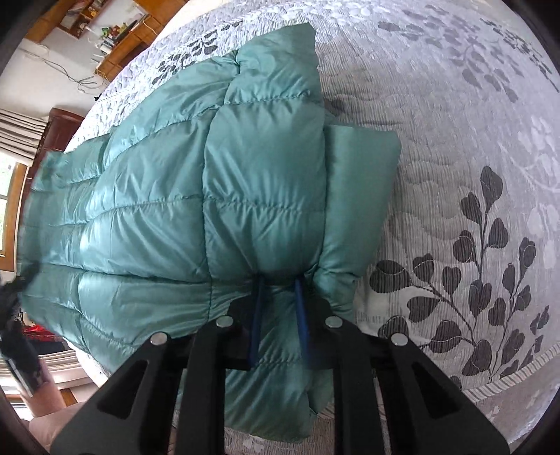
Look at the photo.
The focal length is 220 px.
How far away does point (275, 51) sit from the point where this was shot, in millimeters?
100

Guess how far point (303, 57) is from the lens. Report lengths in millimeters.
100

From the camera's viewpoint, is point (216, 353) closer in than point (213, 151)? Return a boolean.
True

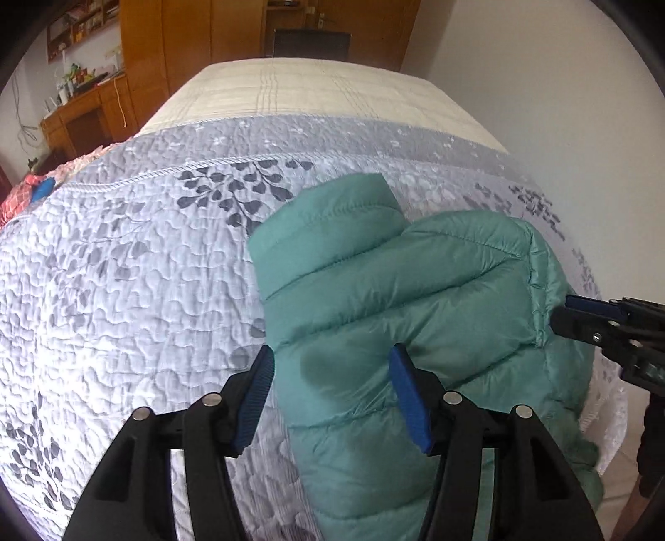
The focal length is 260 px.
How far away does point (161, 157) sit from the point where this was shot, in millimeters?
286

Guess how far point (357, 149) is from the lens. Report lengths in millimeters.
345

From the camera's viewpoint, is point (300, 125) closer in than point (181, 434)? Return a boolean.
False

